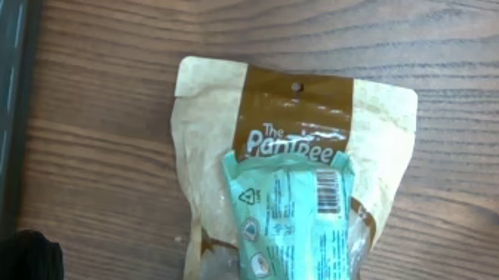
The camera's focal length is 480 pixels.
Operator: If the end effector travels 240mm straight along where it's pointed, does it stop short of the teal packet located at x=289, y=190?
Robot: No
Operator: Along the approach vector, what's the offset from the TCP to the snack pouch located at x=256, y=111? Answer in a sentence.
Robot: It's 186mm.
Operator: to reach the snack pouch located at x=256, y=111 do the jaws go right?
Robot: No
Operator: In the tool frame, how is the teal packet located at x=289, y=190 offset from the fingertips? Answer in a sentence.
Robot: It's 3mm right, 95mm down and 144mm forward.
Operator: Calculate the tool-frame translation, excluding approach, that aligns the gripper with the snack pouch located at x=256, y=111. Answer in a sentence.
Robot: Move 17mm left and 69mm down.
